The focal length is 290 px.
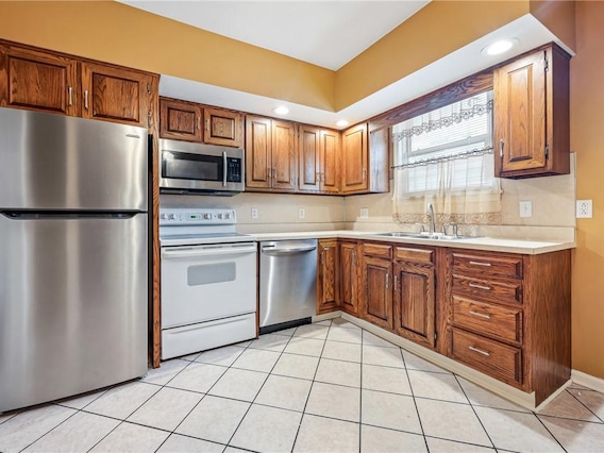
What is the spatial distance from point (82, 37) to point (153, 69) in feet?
1.39

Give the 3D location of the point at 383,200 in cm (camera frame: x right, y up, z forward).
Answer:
(90, 29, 330)

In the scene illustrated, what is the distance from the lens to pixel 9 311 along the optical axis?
5.05ft

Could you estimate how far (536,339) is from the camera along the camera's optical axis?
167cm

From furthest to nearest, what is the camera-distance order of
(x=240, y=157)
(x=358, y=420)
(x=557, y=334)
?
(x=240, y=157) → (x=557, y=334) → (x=358, y=420)

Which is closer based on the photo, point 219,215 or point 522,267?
point 522,267

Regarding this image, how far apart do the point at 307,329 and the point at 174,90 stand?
2.43 meters

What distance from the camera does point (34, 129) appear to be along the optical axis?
158 cm

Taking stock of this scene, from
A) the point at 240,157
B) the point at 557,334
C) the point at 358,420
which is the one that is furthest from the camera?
the point at 240,157

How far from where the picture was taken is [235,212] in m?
3.06

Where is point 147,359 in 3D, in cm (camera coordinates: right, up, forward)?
(-106, -91, 195)

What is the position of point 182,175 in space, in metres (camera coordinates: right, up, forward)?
(-1.03, 0.43, 2.48)

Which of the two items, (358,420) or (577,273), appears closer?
(358,420)

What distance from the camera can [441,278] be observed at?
2090 mm

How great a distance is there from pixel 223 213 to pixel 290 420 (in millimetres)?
1980

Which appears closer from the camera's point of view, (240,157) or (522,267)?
(522,267)

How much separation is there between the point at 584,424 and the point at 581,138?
1651 mm

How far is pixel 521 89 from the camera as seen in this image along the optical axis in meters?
1.92

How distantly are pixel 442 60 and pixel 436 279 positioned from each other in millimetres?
1508

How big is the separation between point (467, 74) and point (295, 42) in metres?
1.39

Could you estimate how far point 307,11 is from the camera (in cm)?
211

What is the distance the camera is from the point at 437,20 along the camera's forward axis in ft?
6.59

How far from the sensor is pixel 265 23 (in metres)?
2.23
